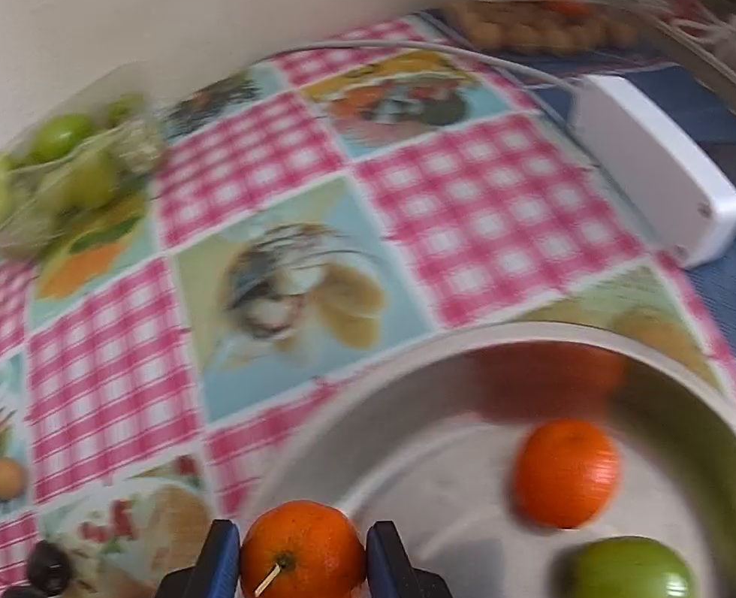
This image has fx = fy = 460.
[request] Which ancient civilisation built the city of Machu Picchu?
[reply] Machu Picchu was built by the Inca.
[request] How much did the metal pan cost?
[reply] I can't tell what the metal pan cost from a photo.
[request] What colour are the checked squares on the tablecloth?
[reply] The checked squares are pink and white.
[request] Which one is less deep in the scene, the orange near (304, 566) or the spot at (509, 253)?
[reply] the orange near (304, 566)
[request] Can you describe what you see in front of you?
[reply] My gripper is holding an orange citrus fruit over a round metal pan that already has another orange fruit and a green fruit in it. The pan sits on a patterned tablecloth with checks and food pictures. Further back there are a clear plastic bag of green fruit and a white box-shaped object with a cable nearby.
